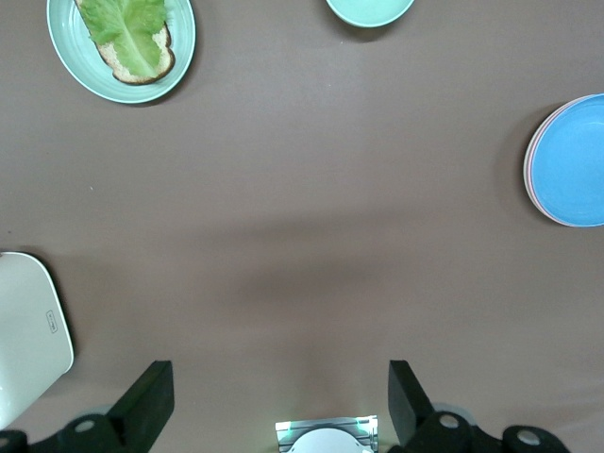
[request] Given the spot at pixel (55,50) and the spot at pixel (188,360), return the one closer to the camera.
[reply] The spot at pixel (55,50)
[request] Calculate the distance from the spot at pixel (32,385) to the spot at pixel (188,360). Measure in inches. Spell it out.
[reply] Nine inches
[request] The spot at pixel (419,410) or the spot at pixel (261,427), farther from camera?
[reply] The spot at pixel (261,427)
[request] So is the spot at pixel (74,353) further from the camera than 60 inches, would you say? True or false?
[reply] False
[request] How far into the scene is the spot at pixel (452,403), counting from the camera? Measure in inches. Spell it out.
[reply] Twenty-seven inches
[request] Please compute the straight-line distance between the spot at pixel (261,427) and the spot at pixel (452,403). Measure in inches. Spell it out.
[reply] Fourteen inches
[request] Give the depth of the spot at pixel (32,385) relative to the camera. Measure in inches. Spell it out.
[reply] Twenty-one inches
